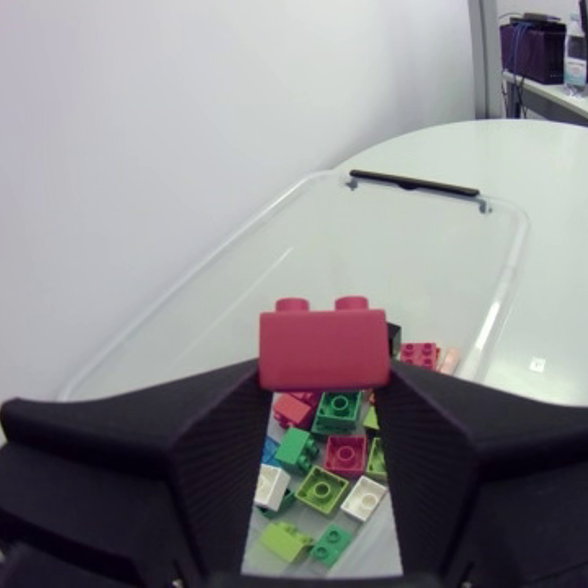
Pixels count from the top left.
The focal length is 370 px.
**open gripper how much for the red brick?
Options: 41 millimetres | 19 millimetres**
19 millimetres

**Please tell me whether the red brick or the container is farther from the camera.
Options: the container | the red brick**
the container

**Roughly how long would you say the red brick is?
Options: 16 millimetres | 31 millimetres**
31 millimetres

